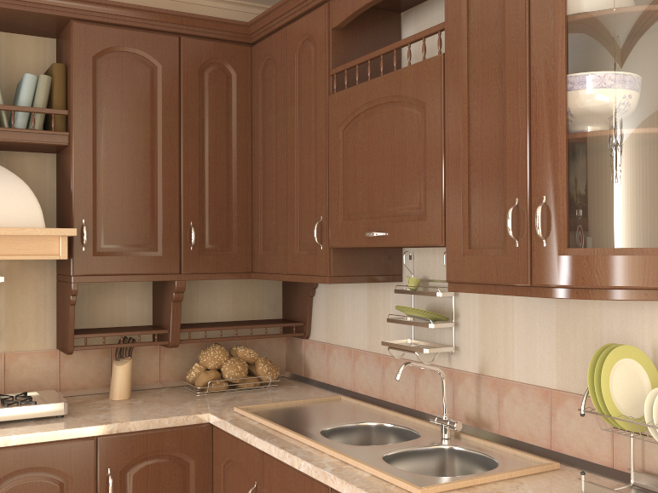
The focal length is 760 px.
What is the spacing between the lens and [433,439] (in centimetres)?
224

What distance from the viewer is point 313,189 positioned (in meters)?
2.61

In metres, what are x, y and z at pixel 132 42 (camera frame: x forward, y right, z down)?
(2.79, -0.73, -0.76)

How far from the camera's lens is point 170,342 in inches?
115

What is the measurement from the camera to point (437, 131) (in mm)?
2012

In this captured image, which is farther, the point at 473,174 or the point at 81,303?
the point at 81,303

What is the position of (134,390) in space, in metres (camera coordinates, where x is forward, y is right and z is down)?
(3.06, -0.79, 0.59)

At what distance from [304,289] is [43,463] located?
130 cm

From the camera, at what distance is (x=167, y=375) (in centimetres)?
315

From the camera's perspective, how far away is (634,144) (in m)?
1.60

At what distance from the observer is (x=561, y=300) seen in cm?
205

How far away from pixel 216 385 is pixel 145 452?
0.54 m

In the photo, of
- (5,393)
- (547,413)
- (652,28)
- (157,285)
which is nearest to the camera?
(652,28)

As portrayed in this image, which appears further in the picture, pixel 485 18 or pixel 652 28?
pixel 485 18

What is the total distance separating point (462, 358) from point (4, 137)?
68.1 inches

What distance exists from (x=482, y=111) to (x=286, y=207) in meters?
1.07

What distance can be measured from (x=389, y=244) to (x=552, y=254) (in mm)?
618

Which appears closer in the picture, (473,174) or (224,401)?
(473,174)

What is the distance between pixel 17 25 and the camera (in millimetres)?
2762

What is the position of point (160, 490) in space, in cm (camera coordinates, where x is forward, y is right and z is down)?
(253, -57, 82)

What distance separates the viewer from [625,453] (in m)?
1.86

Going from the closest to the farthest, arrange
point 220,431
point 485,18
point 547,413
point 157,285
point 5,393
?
1. point 485,18
2. point 547,413
3. point 220,431
4. point 5,393
5. point 157,285

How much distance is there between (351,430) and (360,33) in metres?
1.33
